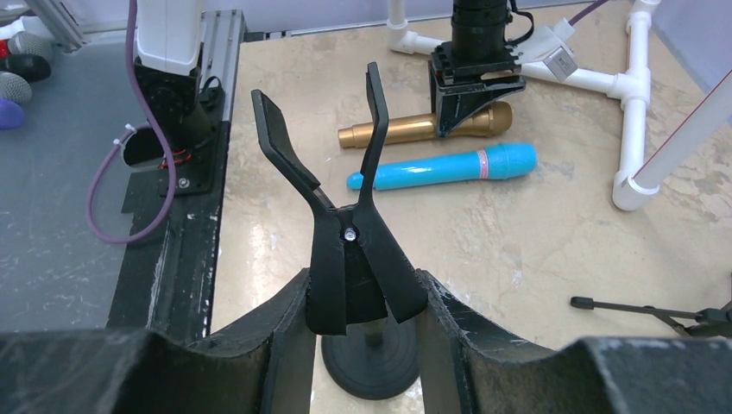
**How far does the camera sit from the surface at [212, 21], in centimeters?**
68.8

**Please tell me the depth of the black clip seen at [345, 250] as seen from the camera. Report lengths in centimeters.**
11.6

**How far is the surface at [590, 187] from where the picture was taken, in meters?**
0.474

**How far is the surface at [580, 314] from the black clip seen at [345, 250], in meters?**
0.375

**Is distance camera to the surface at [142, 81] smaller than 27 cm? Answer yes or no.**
No.

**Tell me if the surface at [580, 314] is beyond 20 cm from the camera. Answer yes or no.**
Yes.

